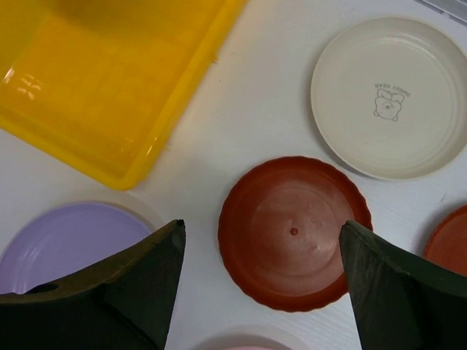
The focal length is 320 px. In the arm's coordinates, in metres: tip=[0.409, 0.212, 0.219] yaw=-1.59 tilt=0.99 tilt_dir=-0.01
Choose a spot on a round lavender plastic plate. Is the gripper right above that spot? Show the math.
Round lavender plastic plate: pixel (75, 235)
Spot straight below the gripper: (266, 226)
Offset right in the image ≈ -0.220 m
Offset up in the image ≈ -0.010 m
Image right, in the arm's axes = (cos(yaw), sin(yaw)) = (cos(-1.59), sin(-1.59)) = (-0.019, -1.000)
Image up, in the arm's axes = (-sin(yaw), cos(yaw)) = (1.000, -0.019)
Move = offset right × image right + offset up × image up = -0.220 × (-0.019, -1.000) + (-0.010) × (1.000, -0.019) = (-0.006, 0.220) m
Target = tip + move = (0.409, 0.212) + (-0.006, 0.220) = (0.403, 0.432) m
Distance to move = √((-0.006)² + 0.220²) = 0.220 m
Lined up (within 0.02 m)? 0.220 ≥ 0.02, so no
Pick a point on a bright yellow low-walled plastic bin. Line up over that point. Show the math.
Bright yellow low-walled plastic bin: pixel (106, 59)
Spot straight below the gripper: (266, 226)
Offset right in the image ≈ -0.198 m
Offset up in the image ≈ 0.206 m
Image right, in the arm's axes = (cos(yaw), sin(yaw)) = (cos(-1.59), sin(-1.59)) = (-0.019, -1.000)
Image up, in the arm's axes = (-sin(yaw), cos(yaw)) = (1.000, -0.019)
Move = offset right × image right + offset up × image up = -0.198 × (-0.019, -1.000) + 0.206 × (1.000, -0.019) = (0.210, 0.194) m
Target = tip + move = (0.409, 0.212) + (0.210, 0.194) = (0.619, 0.406) m
Distance to move = √(0.210² + 0.194²) = 0.286 m
Lined up before moving (within 0.02 m)? 0.286 ≥ 0.02, so no
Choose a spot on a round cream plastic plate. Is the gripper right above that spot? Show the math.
Round cream plastic plate: pixel (396, 90)
Spot straight below the gripper: (266, 226)
Offset right in the image ≈ 0.161 m
Offset up in the image ≈ 0.164 m
Image right, in the arm's axes = (cos(yaw), sin(yaw)) = (cos(-1.59), sin(-1.59)) = (-0.019, -1.000)
Image up, in the arm's axes = (-sin(yaw), cos(yaw)) = (1.000, -0.019)
Move = offset right × image right + offset up × image up = 0.161 × (-0.019, -1.000) + 0.164 × (1.000, -0.019) = (0.161, -0.164) m
Target = tip + move = (0.409, 0.212) + (0.161, -0.164) = (0.570, 0.048) m
Distance to move = √(0.161² + (-0.164)²) = 0.230 m
Lined up (within 0.02 m)? 0.230 ≥ 0.02, so no
